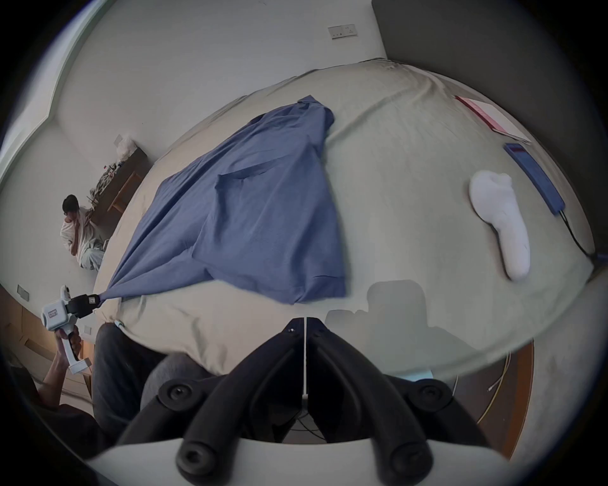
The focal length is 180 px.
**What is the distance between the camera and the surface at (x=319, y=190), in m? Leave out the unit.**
0.214

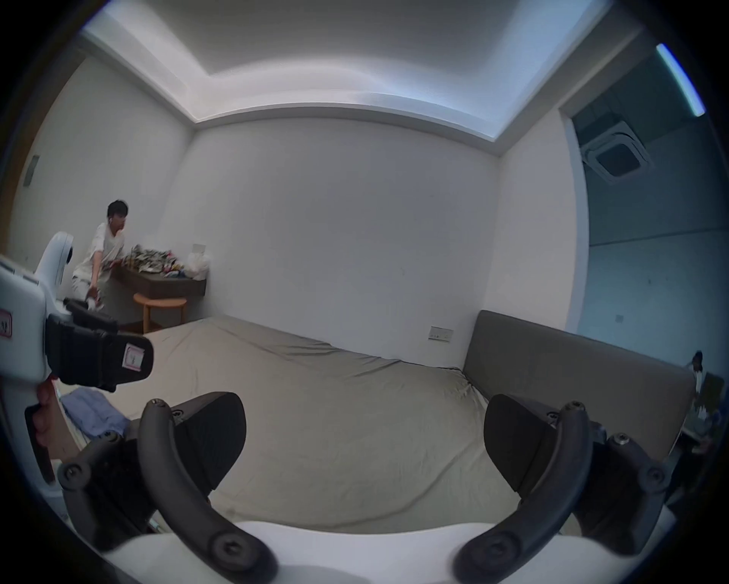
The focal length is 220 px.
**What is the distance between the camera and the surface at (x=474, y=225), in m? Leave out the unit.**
1.470

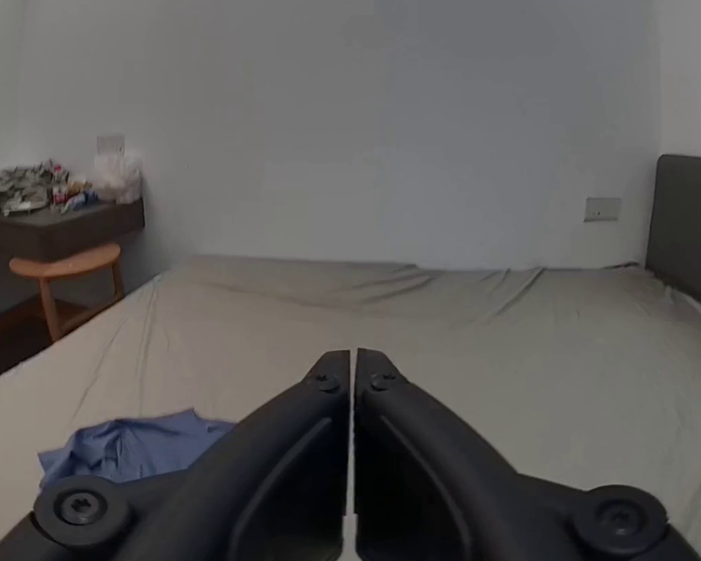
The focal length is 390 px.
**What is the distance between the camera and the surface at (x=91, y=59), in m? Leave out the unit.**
1.395

